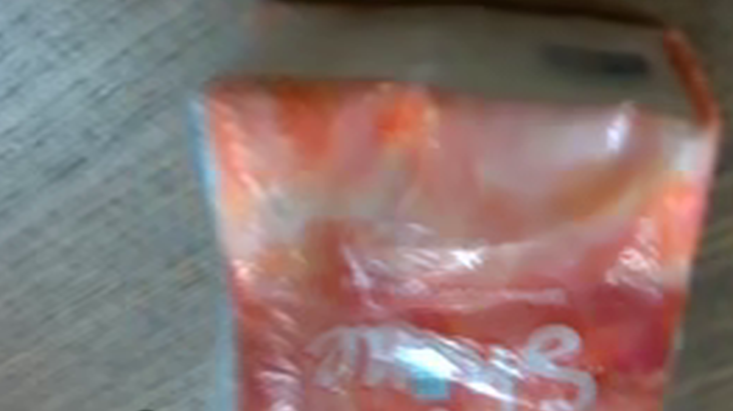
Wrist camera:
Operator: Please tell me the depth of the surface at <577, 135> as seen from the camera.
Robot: approx. 9 cm
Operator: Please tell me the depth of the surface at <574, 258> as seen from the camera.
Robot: approx. 9 cm
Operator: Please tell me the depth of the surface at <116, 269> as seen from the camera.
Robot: approx. 14 cm
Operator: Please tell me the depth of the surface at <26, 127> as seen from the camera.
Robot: approx. 13 cm
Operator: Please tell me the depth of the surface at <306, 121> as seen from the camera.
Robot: approx. 9 cm
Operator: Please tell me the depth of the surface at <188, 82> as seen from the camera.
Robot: approx. 12 cm
